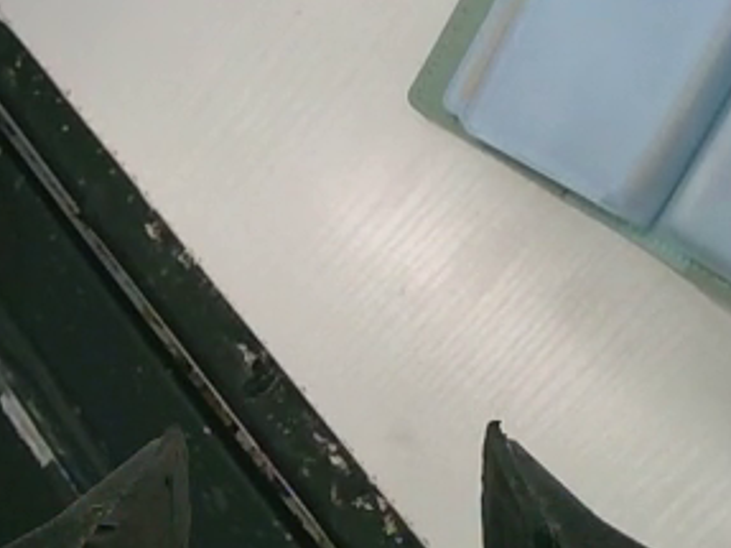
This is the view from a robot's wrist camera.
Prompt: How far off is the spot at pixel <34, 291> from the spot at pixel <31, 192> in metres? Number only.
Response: 0.039

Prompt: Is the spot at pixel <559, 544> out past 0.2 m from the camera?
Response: Nope.

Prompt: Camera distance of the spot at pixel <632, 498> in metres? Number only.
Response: 0.271

